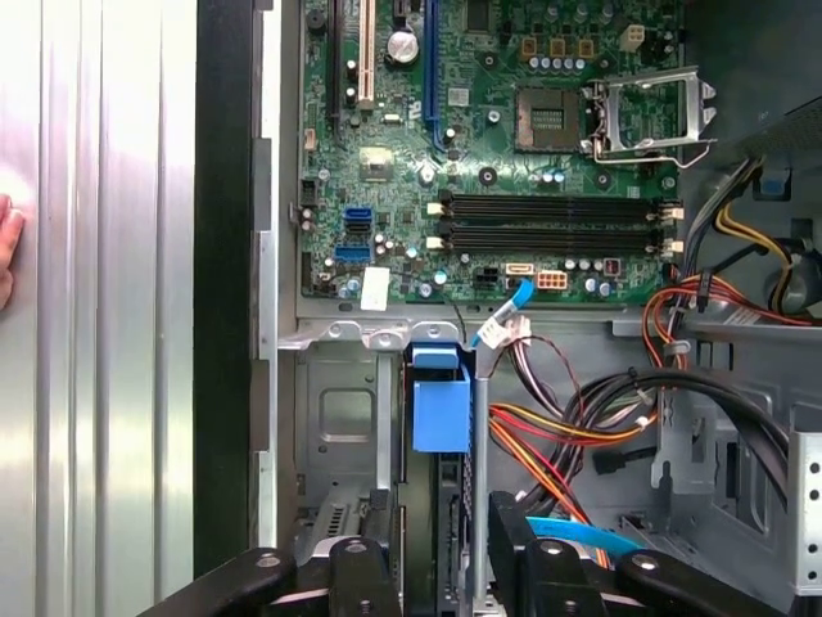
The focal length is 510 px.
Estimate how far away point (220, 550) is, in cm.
16.9
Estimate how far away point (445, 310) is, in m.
0.33
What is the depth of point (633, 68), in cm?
32.6
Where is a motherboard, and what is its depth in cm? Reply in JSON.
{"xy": [455, 174], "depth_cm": 32.5}
